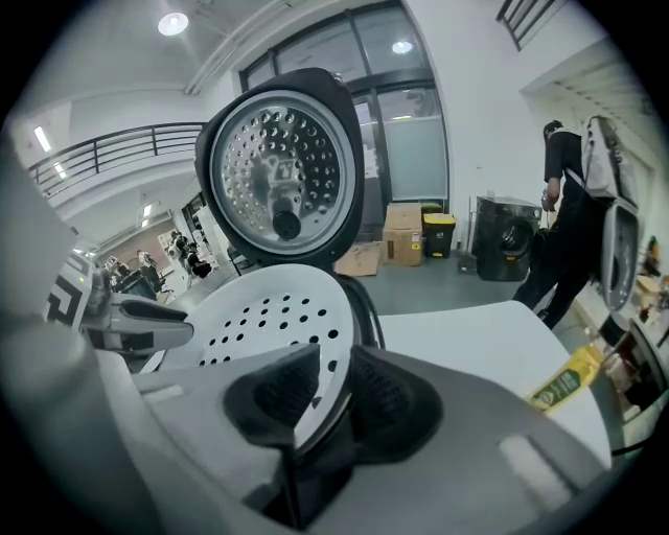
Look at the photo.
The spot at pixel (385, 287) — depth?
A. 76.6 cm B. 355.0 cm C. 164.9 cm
C. 164.9 cm

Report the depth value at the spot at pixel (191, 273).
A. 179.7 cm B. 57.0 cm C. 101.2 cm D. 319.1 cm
D. 319.1 cm

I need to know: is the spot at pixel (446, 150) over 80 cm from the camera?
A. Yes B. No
A. Yes

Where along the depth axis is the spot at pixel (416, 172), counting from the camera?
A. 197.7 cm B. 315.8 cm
A. 197.7 cm

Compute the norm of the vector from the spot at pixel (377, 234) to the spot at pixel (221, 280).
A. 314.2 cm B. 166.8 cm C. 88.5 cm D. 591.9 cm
A. 314.2 cm

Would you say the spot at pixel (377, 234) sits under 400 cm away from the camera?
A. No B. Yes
B. Yes

